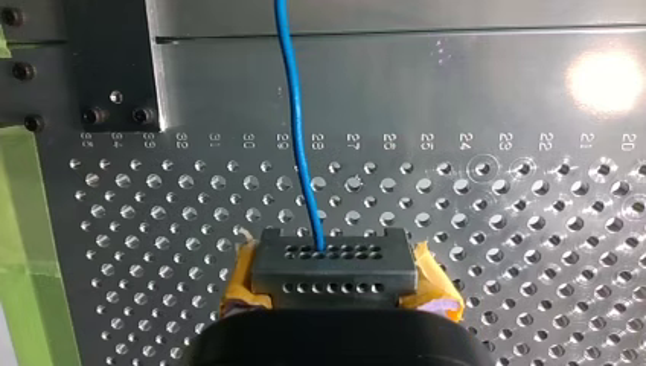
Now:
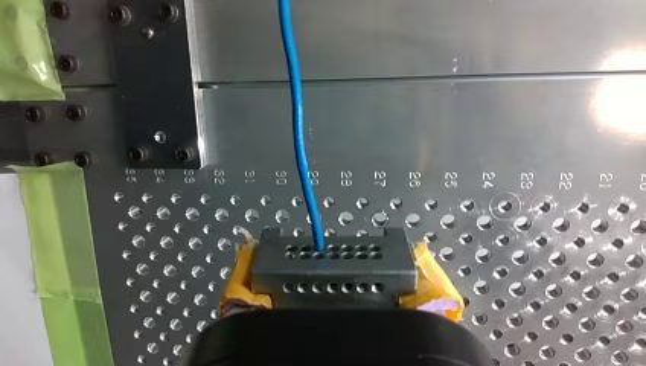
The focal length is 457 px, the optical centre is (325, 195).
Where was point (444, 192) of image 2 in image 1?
[420, 155]
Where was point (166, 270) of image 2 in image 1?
[129, 242]
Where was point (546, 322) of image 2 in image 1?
[524, 289]
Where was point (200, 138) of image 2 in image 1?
[160, 98]
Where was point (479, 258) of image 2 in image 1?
[455, 224]
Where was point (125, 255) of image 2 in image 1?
[84, 226]
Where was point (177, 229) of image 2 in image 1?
[138, 198]
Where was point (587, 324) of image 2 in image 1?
[565, 289]
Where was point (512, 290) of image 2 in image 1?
[490, 256]
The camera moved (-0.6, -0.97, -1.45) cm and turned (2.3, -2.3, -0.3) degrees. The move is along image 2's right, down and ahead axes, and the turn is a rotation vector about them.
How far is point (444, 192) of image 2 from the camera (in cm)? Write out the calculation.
Same point in image 1: (420, 155)
Lens distortion: small
With the camera's turn undone = (420, 155) rotated by (-2.3, 2.3, 0.3) degrees = (439, 174)
Disparity in y = 174 - 192 = -18 px
Pixels from centre = 174 - 195 = -21 px
Depth = (focal length * move down - pixels from centre * move ahead) / disparity = (457 * (-0.97) - (-21) * (-1.45)) / (-18) = (-443.29 - 30.45) / (-18) = -473.74 / (-18) = 26.3 cm
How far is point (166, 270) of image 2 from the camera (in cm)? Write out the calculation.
Same point in image 1: (129, 242)
Lens distortion: small
With the camera's turn undone = (129, 242) rotated by (-2.3, 2.3, 0.3) degrees = (149, 259)
Disparity in x = 149 - 166 = -17 px
Pixels from centre = 149 - 325 = -176 px
Depth = (focal length * move right - pixels from centre * move ahead) / disparity = (457 * (-0.6) - (-176) * (-1.45)) / (-17) = (-274.2 - 255.2) / (-17) = -529.4 / (-17) = 31.1 cm
